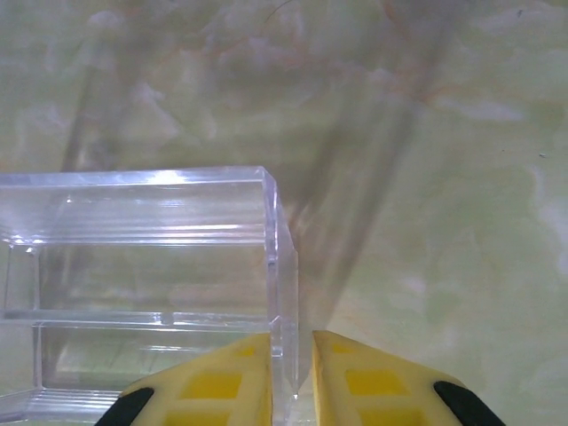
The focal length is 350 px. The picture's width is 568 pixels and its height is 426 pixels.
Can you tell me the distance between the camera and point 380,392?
0.233ft

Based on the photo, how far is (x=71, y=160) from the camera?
0.450 feet

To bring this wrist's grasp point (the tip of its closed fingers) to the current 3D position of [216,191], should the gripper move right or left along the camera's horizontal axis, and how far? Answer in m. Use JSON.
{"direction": "left", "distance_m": 0.028}

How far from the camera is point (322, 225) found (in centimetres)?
13.0

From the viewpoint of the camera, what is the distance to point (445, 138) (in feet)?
0.414

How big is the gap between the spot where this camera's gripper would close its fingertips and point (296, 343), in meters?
0.041

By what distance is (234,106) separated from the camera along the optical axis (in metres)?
0.132

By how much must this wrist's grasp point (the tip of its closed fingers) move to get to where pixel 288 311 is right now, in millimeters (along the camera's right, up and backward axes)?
(-1, 0, -36)

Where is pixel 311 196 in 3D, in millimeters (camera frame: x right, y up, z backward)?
(9, 6, -130)

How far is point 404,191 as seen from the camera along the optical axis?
0.127 metres

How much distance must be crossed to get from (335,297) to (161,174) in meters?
0.082

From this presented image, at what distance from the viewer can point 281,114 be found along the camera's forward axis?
130mm

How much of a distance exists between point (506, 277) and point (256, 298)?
9.3 cm

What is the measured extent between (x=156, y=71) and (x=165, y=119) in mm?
19

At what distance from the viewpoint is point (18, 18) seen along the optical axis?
138 millimetres

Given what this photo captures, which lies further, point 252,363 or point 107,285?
point 107,285

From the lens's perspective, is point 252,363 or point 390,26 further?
point 390,26

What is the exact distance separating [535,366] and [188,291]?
5.21 inches

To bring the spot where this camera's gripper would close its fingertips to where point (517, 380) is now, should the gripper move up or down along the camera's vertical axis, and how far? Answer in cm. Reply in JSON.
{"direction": "down", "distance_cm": 2.5}

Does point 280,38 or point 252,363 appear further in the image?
point 280,38

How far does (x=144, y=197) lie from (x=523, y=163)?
5.57 inches

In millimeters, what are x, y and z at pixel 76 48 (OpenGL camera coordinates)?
(-84, 66, -136)

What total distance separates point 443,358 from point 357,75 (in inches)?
4.34

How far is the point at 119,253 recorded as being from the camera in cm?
13.6

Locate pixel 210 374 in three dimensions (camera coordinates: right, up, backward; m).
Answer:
(-0.016, -0.033, -0.071)
